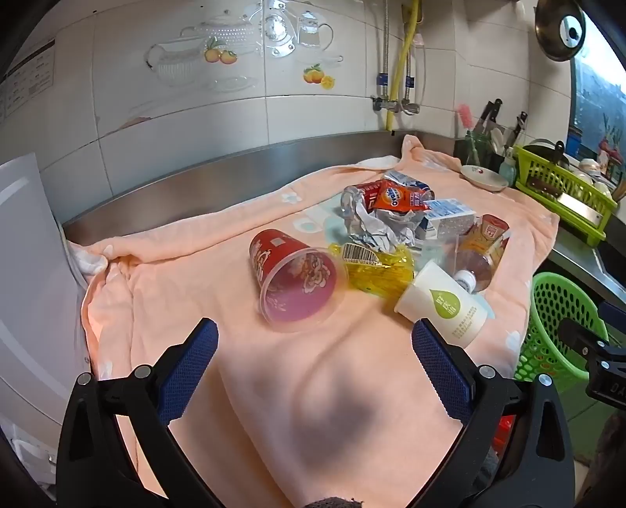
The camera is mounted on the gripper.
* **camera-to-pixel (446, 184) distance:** 60.4 centimetres
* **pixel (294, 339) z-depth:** 23.2 centimetres
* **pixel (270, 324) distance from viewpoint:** 24.4 centimetres
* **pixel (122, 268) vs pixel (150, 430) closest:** Pixel (150, 430)
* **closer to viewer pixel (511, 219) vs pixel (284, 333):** Pixel (284, 333)
